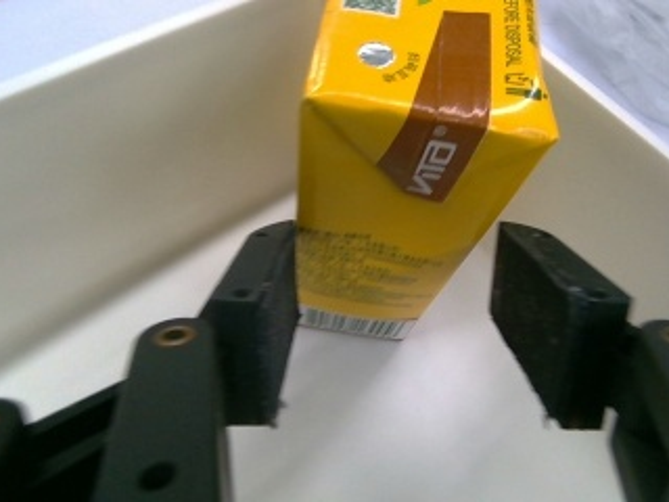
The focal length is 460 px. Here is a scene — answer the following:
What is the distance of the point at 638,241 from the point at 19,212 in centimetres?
16.8

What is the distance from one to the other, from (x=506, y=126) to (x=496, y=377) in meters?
0.116

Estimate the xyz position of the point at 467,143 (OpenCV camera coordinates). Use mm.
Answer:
(21, -17, 71)

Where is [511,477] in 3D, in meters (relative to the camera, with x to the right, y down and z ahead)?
(0.058, 0.075, 0.146)

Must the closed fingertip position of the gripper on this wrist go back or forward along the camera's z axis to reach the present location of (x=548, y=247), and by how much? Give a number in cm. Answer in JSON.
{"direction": "back", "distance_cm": 2.4}

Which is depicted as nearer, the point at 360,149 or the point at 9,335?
the point at 360,149

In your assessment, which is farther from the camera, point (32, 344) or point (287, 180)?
point (287, 180)

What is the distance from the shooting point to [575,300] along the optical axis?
0.071 metres

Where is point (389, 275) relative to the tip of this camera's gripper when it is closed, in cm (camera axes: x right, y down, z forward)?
(0.0, 0.4, 0.6)

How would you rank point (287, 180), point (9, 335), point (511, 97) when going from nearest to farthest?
point (511, 97) < point (9, 335) < point (287, 180)

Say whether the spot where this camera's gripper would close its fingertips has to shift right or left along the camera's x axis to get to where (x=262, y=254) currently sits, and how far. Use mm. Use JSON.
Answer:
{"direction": "left", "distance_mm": 28}

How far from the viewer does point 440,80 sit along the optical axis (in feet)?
0.232

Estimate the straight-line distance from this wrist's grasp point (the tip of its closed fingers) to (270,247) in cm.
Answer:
3.4

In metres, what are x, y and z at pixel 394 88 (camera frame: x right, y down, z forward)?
(0.009, -0.025, 0.070)

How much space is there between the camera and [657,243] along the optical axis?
0.398 ft

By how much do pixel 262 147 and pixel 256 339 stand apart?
10.0cm

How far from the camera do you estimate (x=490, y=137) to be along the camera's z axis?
0.227 ft

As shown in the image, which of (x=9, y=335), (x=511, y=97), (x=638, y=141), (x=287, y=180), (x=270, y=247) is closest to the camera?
(x=511, y=97)

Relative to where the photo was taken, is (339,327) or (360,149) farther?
(339,327)

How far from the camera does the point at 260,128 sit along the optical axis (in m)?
0.153

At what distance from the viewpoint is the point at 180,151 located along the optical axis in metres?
0.139

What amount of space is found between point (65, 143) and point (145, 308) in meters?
0.068

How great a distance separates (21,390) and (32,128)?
0.089m

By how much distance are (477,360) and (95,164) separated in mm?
137

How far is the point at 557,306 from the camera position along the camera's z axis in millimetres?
75

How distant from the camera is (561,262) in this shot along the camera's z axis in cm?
8.1

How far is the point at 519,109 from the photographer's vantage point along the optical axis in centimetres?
6.9
